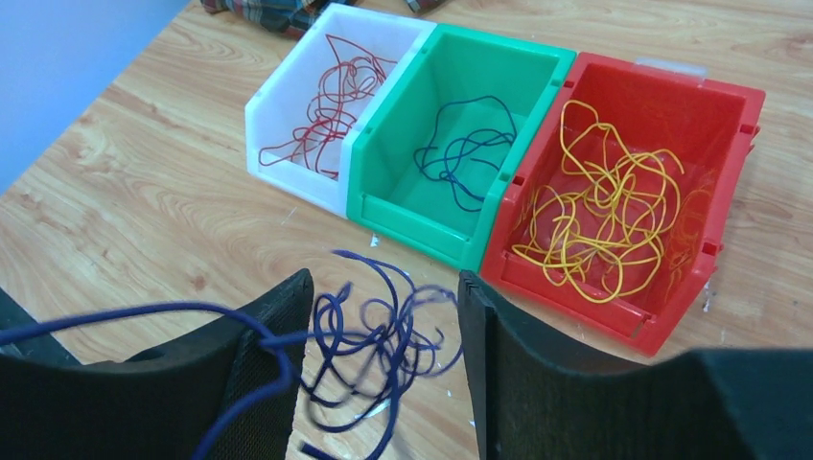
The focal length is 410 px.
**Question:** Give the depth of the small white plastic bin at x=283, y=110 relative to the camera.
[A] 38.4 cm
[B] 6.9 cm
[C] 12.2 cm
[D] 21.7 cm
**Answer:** A

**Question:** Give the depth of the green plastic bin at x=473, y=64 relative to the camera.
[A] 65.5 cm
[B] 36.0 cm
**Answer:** B

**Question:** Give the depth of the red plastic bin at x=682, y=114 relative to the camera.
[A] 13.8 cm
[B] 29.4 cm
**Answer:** B

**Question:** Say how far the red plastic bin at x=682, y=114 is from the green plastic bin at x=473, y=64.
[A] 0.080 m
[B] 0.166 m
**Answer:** B

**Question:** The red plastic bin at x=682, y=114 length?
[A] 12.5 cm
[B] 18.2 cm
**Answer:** B

